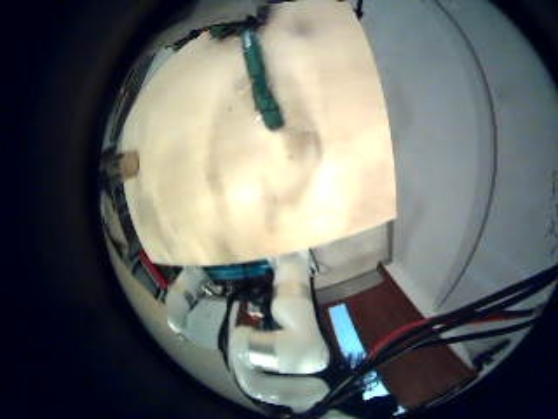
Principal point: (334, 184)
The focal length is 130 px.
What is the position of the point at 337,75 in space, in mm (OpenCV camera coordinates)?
(6, -256, 253)

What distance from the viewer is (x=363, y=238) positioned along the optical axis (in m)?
1.252

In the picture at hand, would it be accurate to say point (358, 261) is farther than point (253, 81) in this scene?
Yes

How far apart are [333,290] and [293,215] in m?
1.607

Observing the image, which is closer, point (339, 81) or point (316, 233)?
point (339, 81)

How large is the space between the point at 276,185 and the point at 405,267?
1.499 metres

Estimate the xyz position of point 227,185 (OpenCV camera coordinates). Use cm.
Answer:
(-24.6, 0.3, 24.6)

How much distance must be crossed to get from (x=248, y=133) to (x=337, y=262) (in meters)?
1.406

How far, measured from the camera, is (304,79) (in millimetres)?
238

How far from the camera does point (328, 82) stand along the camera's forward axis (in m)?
0.253

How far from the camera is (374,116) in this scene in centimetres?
29.9

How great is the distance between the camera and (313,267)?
0.406 metres

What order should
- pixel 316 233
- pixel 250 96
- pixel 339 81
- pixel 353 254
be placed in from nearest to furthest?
pixel 250 96, pixel 339 81, pixel 316 233, pixel 353 254

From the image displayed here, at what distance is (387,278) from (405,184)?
3.834 feet

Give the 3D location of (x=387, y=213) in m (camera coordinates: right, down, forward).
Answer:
(0.162, 0.090, 0.377)

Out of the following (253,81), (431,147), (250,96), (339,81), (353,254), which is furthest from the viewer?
(353,254)

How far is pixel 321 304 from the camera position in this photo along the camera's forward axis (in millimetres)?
1160

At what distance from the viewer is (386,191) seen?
35.7cm

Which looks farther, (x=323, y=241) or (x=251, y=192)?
(x=323, y=241)

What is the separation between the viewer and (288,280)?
0.844 feet

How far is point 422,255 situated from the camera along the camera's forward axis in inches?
33.87

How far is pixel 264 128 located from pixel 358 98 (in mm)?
228

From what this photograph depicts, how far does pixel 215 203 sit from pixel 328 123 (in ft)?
1.092
